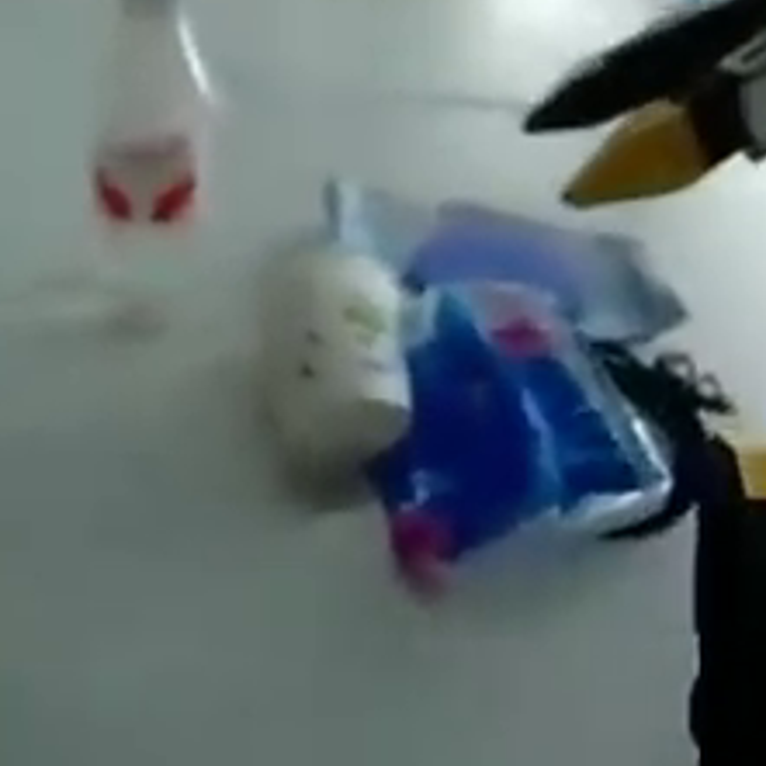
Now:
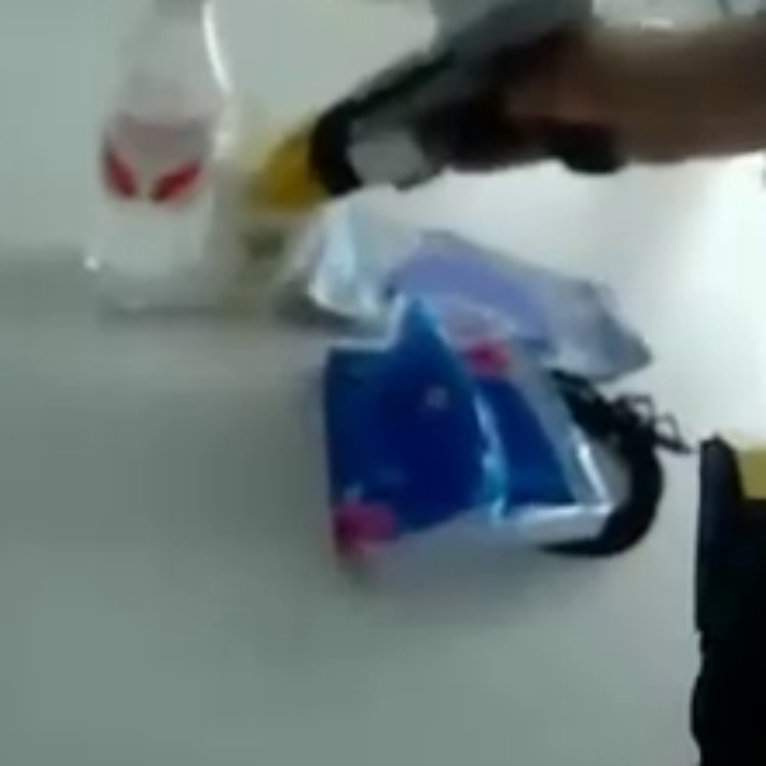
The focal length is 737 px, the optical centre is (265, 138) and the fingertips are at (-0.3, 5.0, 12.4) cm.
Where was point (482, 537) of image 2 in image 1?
[541, 536]
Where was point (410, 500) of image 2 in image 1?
[456, 507]
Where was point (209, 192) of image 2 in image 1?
[209, 203]
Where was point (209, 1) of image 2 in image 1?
[180, 11]
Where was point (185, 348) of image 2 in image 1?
[204, 367]
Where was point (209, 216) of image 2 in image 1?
[214, 226]
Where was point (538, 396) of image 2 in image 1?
[585, 375]
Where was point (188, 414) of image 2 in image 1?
[216, 438]
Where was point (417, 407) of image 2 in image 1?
[461, 406]
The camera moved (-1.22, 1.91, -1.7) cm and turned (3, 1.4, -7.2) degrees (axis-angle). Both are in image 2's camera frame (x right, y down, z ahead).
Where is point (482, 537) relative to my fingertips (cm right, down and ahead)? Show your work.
Match in image 1: (541, 536)
Lens distortion: too large to triangulate
Depth by eye ≈ 24.0 cm
Right of the camera ≈ 8.2 cm
Down from the camera ≈ 15.0 cm
From the fingertips = (right, down, depth) - fingertips = (8.2, 15.0, 24.0) - (-0.3, 5.0, 12.4) = (8.5, 10.0, 11.6) cm
Between the fingers? no
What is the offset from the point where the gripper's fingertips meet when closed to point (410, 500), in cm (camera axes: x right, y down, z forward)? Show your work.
Match in image 1: (456, 507)
Lens distortion: too large to triangulate
Depth by eye ≈ 26.2 cm
Right of the camera ≈ 5.7 cm
Down from the camera ≈ 14.3 cm
From the fingertips = (right, down, depth) - fingertips = (5.7, 14.3, 26.2) - (-0.3, 5.0, 12.4) = (6.0, 9.3, 13.8) cm
Between the fingers? no
